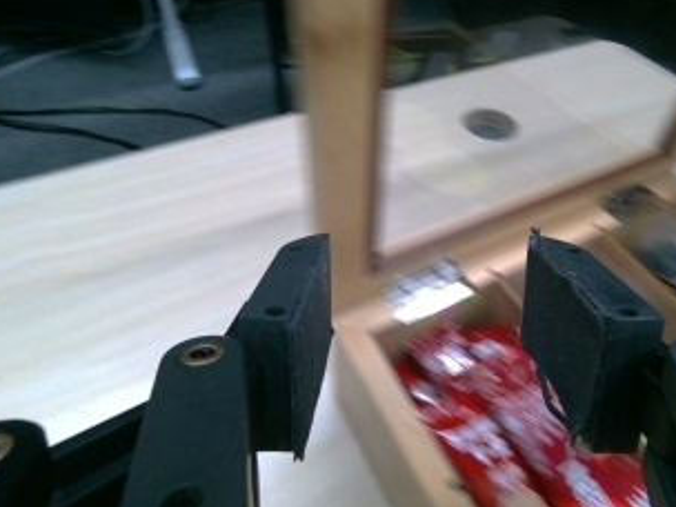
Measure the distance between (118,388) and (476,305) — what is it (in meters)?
0.19

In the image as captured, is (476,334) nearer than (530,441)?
No

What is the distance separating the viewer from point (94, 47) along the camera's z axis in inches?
70.82

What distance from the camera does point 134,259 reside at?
329 millimetres

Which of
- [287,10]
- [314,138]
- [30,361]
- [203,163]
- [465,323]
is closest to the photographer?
[314,138]

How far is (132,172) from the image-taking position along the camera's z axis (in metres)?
0.39

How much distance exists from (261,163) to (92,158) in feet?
3.90

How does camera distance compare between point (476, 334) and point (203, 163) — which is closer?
point (476, 334)

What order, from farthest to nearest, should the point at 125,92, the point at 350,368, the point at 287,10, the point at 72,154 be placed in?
the point at 125,92 → the point at 72,154 → the point at 287,10 → the point at 350,368

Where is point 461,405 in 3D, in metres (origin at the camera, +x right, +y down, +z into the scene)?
(0.048, 0.059, 0.183)

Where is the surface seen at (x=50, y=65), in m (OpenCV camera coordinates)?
(-0.958, -0.632, 1.720)

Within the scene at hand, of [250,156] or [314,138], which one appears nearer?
[314,138]

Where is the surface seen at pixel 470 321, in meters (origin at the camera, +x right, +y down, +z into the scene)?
(0.066, 0.034, 0.234)

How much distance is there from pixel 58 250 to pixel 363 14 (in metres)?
0.28

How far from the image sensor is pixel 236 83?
1657 millimetres

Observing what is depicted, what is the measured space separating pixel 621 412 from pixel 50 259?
34.6 centimetres

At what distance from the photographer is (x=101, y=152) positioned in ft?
4.65

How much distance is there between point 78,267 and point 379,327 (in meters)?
0.22

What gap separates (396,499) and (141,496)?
0.606ft

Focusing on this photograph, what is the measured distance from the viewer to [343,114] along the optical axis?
0.494ft

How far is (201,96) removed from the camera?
1.60m

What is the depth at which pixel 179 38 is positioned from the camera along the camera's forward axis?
1782mm

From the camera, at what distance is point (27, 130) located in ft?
4.85
